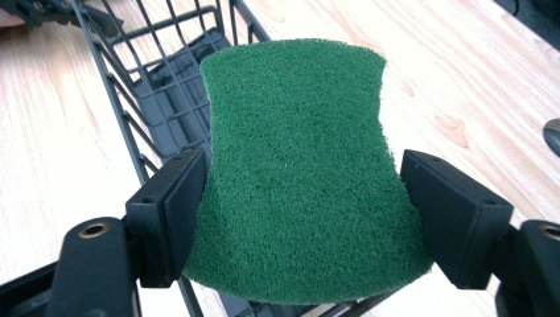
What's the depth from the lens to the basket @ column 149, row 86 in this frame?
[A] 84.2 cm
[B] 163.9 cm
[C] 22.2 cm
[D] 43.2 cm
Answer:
[C]
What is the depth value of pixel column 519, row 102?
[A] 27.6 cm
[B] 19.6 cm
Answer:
[A]
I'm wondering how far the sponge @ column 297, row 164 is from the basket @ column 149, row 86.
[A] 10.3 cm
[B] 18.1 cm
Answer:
[B]
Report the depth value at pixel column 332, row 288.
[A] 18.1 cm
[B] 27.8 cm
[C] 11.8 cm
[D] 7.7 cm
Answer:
[D]
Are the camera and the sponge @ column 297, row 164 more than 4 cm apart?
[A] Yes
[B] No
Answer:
[A]
